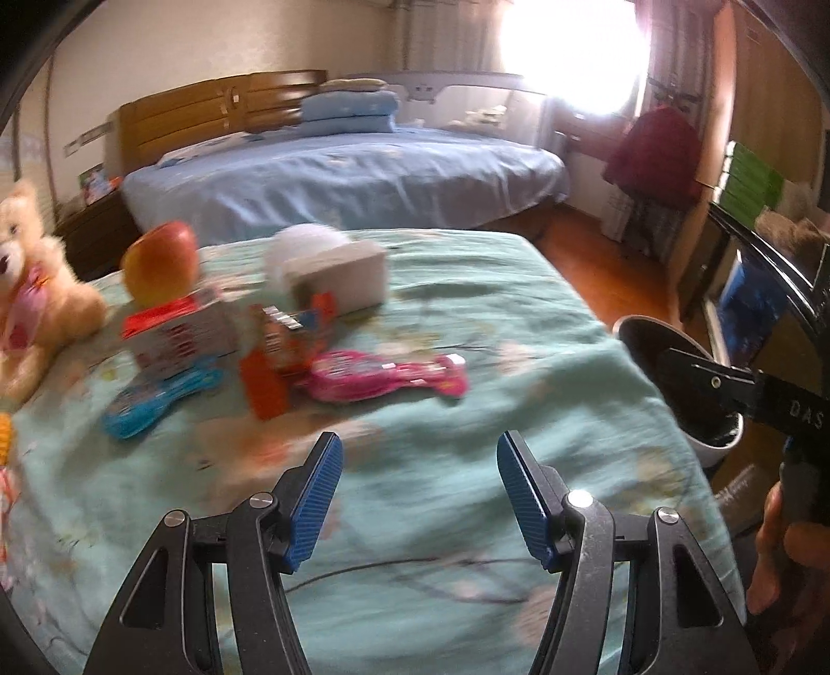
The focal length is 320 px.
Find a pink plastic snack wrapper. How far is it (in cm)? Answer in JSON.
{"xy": [384, 377], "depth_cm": 19.9}
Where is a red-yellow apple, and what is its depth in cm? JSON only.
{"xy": [161, 270], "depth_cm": 22.1}
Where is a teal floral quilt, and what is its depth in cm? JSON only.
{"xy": [519, 333], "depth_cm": 25.6}
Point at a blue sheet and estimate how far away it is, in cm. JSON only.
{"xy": [353, 182], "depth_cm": 51.8}
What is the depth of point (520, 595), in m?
0.116
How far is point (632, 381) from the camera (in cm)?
21.9
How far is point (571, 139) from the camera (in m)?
1.841
